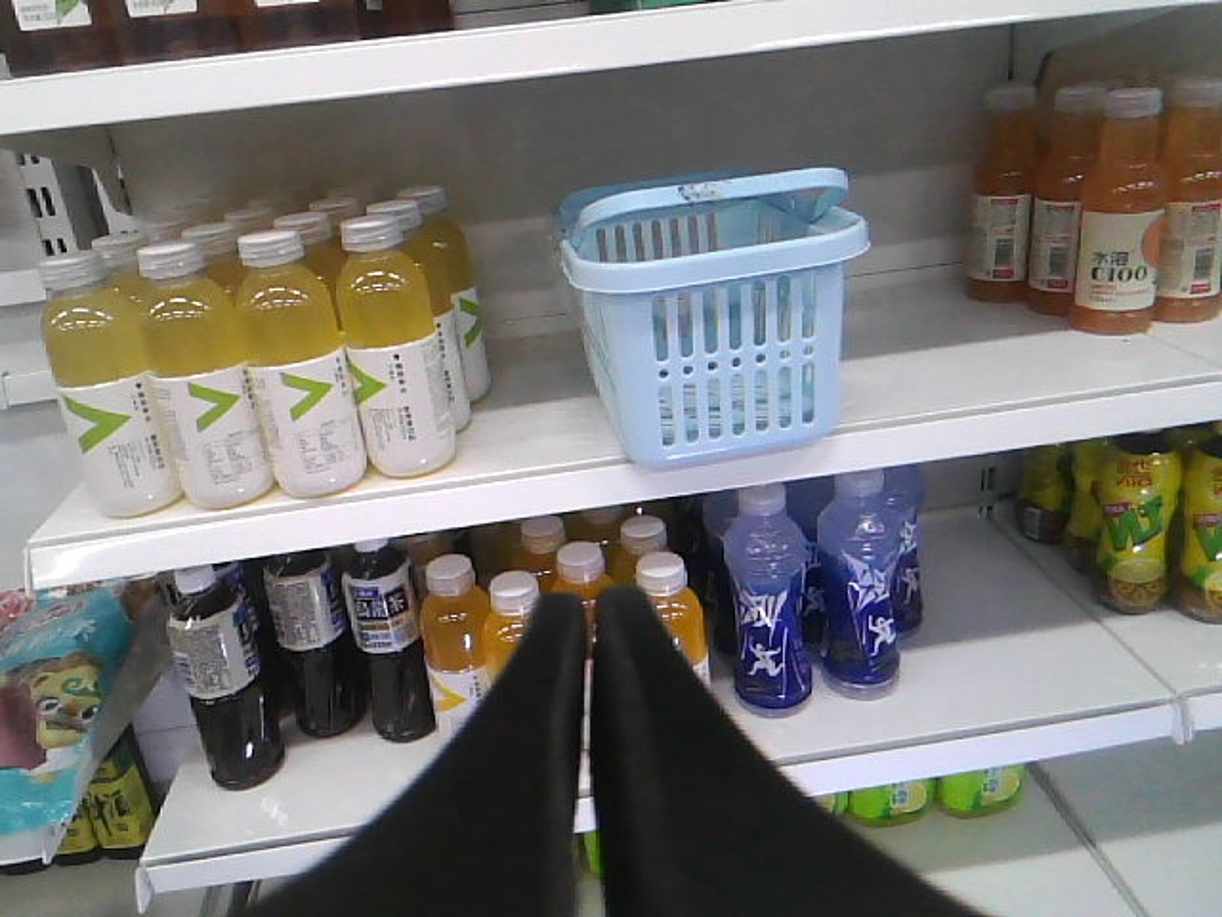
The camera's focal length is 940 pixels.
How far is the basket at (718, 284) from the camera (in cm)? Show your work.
Actual span ≈ 18.8 cm
Edge pixels: (708, 179), (735, 455)
Apparent span = √((735 − 708)² + (455 − 179)²) = 277 px
Distance from the camera = focal length × actual span / apparent span = 940 × 18.8 / 277 = 63.8 cm
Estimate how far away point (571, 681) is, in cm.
9.2
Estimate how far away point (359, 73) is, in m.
0.561
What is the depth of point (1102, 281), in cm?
79.4
